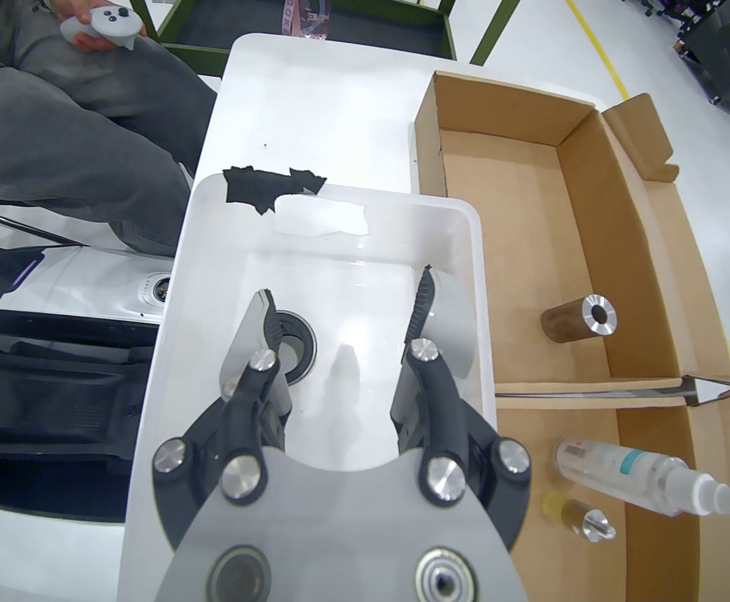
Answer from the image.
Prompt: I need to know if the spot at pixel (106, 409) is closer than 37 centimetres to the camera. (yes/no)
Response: no

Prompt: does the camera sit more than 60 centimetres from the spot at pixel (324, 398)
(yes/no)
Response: no

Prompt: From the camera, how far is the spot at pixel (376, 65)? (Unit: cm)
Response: Around 37 centimetres.

